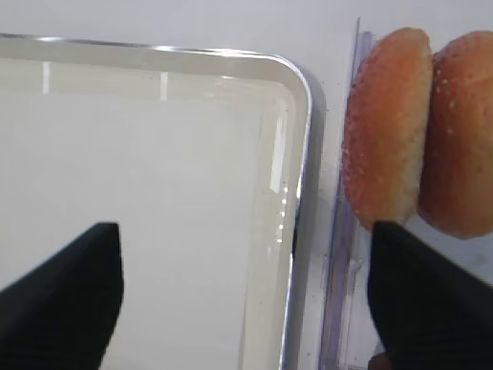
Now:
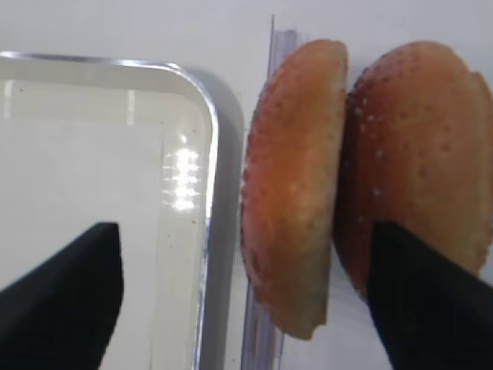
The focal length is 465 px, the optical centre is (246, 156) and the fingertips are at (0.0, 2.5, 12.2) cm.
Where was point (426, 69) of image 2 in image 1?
[486, 46]
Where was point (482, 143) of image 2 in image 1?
out of view
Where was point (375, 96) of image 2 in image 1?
[447, 67]
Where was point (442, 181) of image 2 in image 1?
out of view
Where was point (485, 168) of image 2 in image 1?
out of view
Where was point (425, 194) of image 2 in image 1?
[487, 127]
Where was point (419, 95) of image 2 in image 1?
[482, 62]
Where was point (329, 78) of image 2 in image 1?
[419, 48]
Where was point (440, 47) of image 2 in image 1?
out of view
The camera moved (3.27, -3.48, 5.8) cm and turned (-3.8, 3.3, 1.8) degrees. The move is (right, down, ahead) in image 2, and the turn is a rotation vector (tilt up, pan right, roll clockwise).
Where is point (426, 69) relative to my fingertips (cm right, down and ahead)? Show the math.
Same point in image 1: (486, 46)
Lens distortion: small
Corrected for the turn = (486, 46) rotated by (3.8, -3.3, -1.8) degrees = (453, 9)
Shift in y = 9 - 69 = -60 px
Pixels from centre = 9 - 156 = -147 px
Depth = (focal length * move down - pixels from centre * move ahead) / shift = (465 * (-3.48) - (-147) * 5.8) / (-60) = (-1618.2 - (-852.6)) / (-60) = -765.6 / (-60) = 12.8 cm
Right of the camera = (x - centre x) * depth / focal length = (426 - 246) * 12.8 / 465 = 5.0 cm
Down from the camera = (y - centre y) * depth / focal length = (69 - 156) * 12.8 / 465 = -2.4 cm
Offset = (right, down, depth) - fingertips = (5.0, -2.4, 12.8) - (0.0, 2.5, 12.2) = (5.0, -4.9, 0.6) cm
Would closing now pinch that exact spot? no
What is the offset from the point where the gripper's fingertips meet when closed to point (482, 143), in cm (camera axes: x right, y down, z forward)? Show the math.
Same point in image 1: out of view, so can't triangulate
Depth by eye: about 12.0 cm
Right of the camera = (x - centre x) * depth / focal length = (482 - 246) * 12.0 / 465 = 6.1 cm
Down from the camera = (y - centre y) * depth / focal length = (143 - 156) * 12.0 / 465 = -0.3 cm
Offset = (right, down, depth) - fingertips = (6.1, -0.3, 12.0) - (0.0, 2.5, 12.2) = (6.1, -2.8, -0.2) cm
Would closing now pinch that exact spot? no
